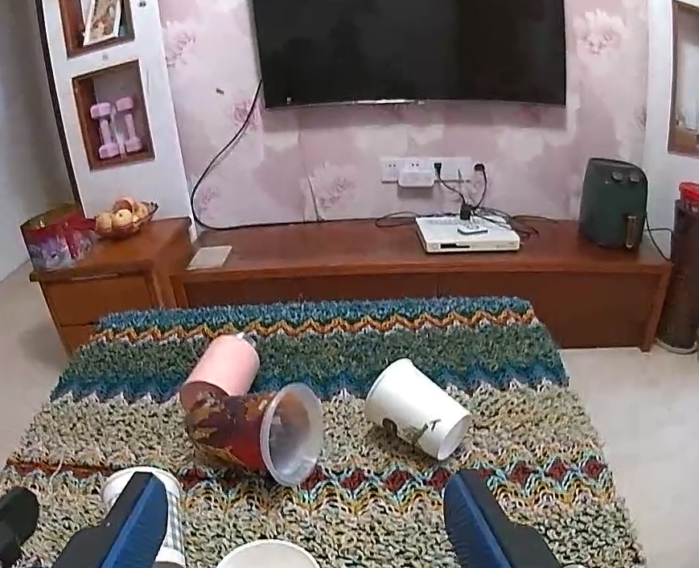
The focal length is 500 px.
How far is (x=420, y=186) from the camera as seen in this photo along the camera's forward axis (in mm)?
1795

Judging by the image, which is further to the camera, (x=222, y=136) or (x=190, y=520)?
(x=222, y=136)

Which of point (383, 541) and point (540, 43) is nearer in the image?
point (383, 541)

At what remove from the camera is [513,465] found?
42.5cm

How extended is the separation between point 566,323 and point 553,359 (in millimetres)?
1128

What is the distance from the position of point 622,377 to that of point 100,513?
1.625 meters

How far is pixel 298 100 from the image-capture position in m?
1.625

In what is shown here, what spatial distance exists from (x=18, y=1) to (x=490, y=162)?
115.06 inches

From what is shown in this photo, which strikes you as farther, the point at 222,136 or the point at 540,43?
the point at 222,136

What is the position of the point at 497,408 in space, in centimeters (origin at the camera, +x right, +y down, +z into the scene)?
(15.9, 12.8, 50.1)

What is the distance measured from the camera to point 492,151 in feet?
5.685

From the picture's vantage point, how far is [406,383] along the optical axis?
450mm

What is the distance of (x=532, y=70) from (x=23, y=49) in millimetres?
2853

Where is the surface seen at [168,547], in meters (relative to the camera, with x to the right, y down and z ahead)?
(-0.133, 0.193, 0.313)

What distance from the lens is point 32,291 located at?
7.668 feet

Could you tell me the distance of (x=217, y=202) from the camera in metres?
1.848

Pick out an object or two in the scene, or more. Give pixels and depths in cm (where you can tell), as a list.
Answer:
- pink cup (220, 368): 49.4 cm
- grey-checked cup (172, 537)
- dark red patterned cup (256, 425): 39.2 cm
- white cup (417, 409): 43.3 cm

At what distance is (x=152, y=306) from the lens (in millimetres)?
1467
